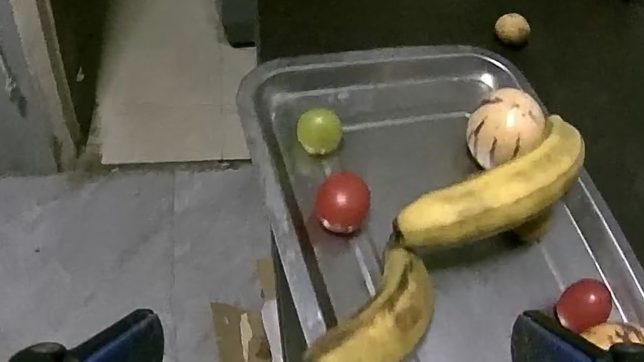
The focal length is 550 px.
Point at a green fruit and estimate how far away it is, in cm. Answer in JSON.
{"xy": [319, 131], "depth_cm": 31.8}
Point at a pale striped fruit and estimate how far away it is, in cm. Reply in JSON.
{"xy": [503, 133], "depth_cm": 31.5}
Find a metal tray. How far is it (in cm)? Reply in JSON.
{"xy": [495, 59], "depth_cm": 39.4}
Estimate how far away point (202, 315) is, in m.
1.029
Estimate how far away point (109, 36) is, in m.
1.416
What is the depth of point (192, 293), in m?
1.050
